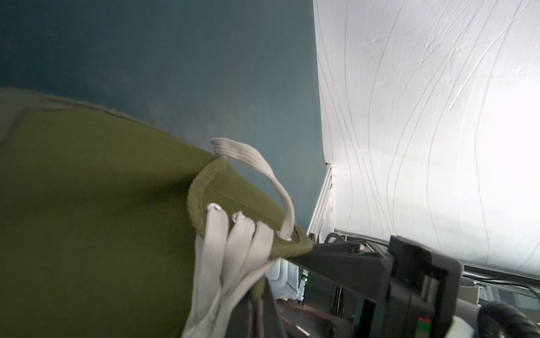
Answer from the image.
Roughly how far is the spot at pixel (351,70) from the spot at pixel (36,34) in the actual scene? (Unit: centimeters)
49cm
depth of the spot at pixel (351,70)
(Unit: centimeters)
47cm
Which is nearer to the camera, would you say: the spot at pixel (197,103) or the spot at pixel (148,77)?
The spot at pixel (148,77)
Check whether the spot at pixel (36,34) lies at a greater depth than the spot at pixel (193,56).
No
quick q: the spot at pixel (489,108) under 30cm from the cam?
No
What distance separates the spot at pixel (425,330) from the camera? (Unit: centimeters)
13cm
